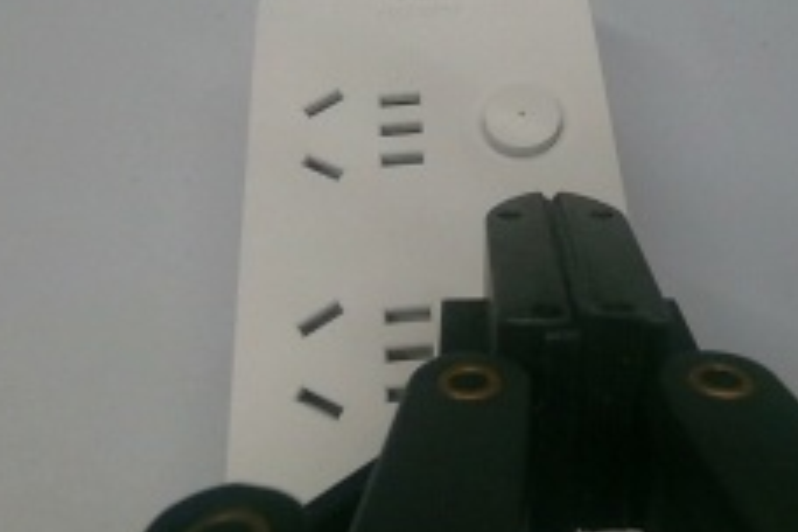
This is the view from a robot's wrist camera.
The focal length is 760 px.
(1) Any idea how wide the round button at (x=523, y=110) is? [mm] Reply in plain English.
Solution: Side to side, the width of the round button at (x=523, y=110) is about 14 mm.
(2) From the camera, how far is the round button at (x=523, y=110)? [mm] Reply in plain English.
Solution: Measured from the camera, the round button at (x=523, y=110) is 138 mm away.
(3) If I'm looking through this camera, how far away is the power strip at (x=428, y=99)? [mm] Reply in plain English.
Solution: The camera sees the power strip at (x=428, y=99) at a depth of 141 mm.
